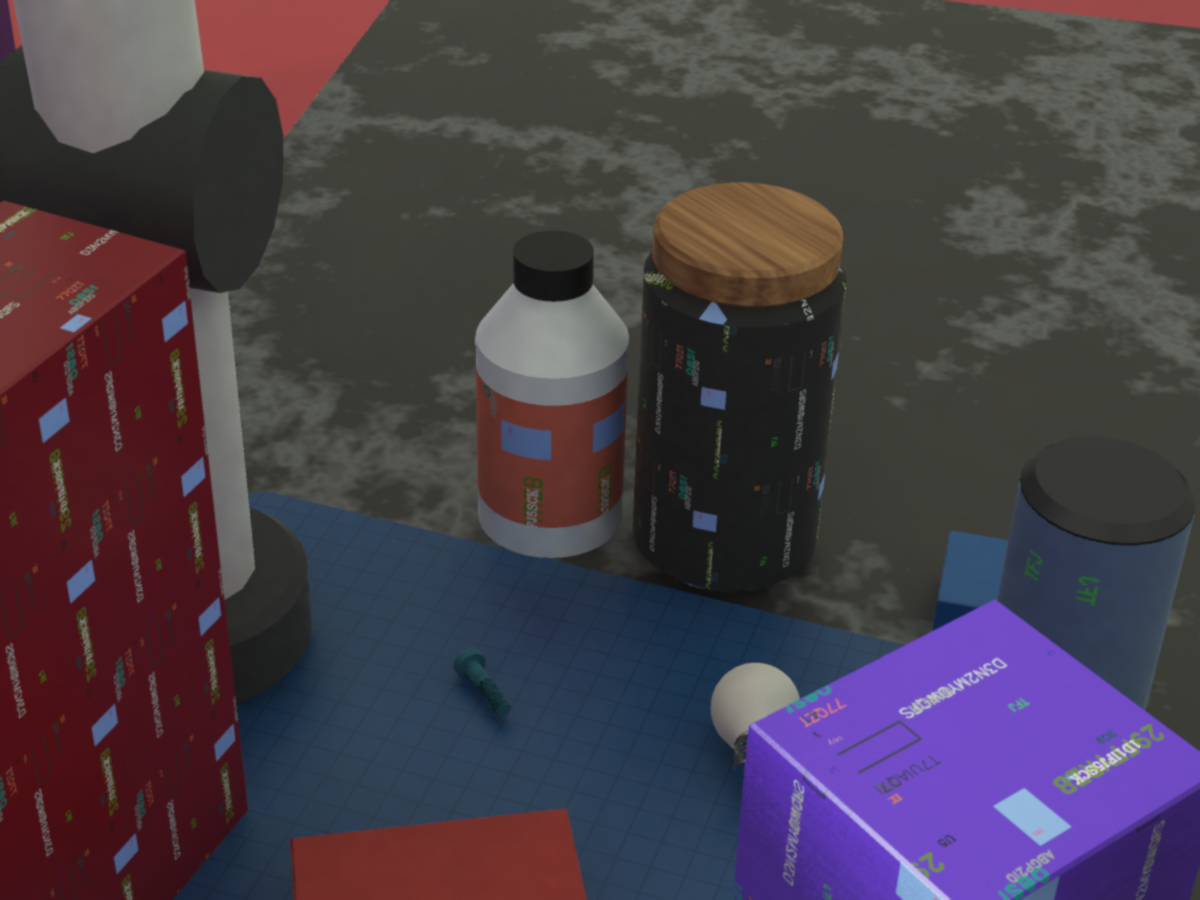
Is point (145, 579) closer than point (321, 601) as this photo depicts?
Yes

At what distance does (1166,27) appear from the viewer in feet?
3.997

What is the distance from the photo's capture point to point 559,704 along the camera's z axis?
71.5cm

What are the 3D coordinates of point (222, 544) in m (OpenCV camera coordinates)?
(-0.131, 0.033, 0.690)

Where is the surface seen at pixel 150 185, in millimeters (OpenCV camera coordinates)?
(-133, -78, 587)

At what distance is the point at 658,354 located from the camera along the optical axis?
0.717 meters

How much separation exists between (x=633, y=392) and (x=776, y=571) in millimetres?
149

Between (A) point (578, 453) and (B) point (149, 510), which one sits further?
(A) point (578, 453)

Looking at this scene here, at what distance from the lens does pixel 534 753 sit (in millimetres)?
694

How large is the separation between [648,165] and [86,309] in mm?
574

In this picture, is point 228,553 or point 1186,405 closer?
point 228,553

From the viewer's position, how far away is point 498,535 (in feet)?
2.580

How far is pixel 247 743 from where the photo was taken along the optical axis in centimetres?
69.5

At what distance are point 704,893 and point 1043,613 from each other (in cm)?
14.2

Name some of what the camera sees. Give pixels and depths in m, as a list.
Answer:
- bottle (551, 404): 0.740 m

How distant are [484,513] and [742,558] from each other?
0.108 metres

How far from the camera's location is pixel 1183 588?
77.7 cm

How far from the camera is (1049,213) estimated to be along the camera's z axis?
1.022m
